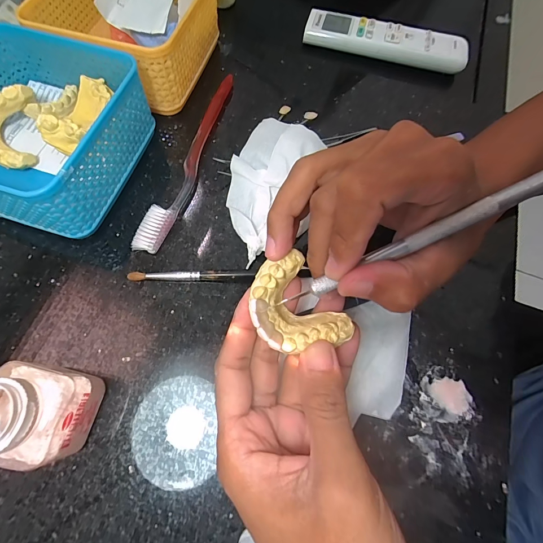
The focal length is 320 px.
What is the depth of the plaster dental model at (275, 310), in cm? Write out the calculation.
Edge pixels: (269, 261), (334, 347)
Physical size parallel to the image plane ≈ 5.4 cm
Size in the image = √((334 − 269)² + (347 − 261)²) = 108 px
Depth = focal length × physical size ÷ size in the image = 320 × 5.4 ÷ 108 = 16.0 cm
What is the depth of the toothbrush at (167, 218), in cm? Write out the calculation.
Edge pixels: (233, 80), (133, 251)
Physical size parallel to the image plane ≈ 16.6 cm
Size in the image = √((233 − 133)² + (251 − 80)²) = 198 px
Depth = focal length × physical size ÷ size in the image = 320 × 16.6 ÷ 198 = 26.8 cm
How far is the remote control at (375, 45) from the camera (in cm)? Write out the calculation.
Edge pixels: (305, 24), (468, 58)
Physical size parallel to the image plane ≈ 18.9 cm
Size in the image = √((468 − 305)² + (58 − 24)²) = 167 px
Depth = focal length × physical size ÷ size in the image = 320 × 18.9 ÷ 167 = 36.2 cm
